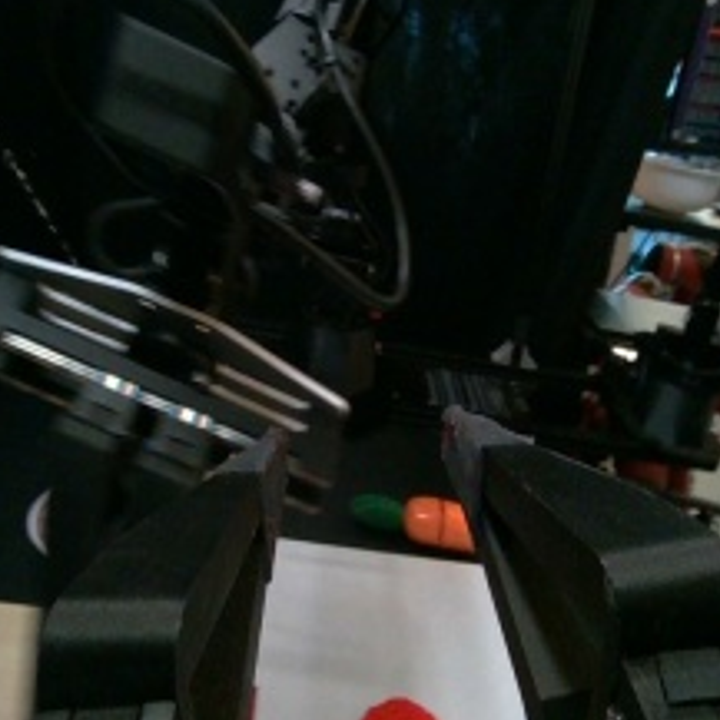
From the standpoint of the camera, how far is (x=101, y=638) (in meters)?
0.07

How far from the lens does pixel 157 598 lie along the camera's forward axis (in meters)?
0.07

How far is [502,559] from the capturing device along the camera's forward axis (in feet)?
0.39

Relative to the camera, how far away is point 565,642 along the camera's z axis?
4.15 inches

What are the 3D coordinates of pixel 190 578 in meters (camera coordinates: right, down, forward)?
(-0.026, 0.025, 0.078)

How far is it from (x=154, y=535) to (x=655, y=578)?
7.9 centimetres

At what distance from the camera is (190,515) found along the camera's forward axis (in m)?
0.10

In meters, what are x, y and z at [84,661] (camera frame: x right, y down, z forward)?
(-0.037, 0.030, 0.069)

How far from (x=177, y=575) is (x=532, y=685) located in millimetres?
71

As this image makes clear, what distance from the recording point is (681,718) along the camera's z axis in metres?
0.07

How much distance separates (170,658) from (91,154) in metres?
0.95

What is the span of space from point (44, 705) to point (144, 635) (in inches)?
0.57

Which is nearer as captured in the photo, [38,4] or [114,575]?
[114,575]

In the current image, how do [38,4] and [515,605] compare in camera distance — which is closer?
[515,605]

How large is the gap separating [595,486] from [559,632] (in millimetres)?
28

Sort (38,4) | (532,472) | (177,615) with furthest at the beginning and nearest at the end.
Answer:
(38,4), (532,472), (177,615)

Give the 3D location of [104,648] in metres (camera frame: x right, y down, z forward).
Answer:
(-0.034, 0.029, 0.069)

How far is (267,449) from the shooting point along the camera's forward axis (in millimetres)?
127

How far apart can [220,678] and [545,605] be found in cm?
6.9

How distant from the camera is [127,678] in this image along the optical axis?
0.07m

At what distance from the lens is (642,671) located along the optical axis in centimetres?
7.0

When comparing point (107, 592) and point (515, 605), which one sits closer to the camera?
point (107, 592)

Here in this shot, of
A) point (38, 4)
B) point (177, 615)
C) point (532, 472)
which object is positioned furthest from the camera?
point (38, 4)
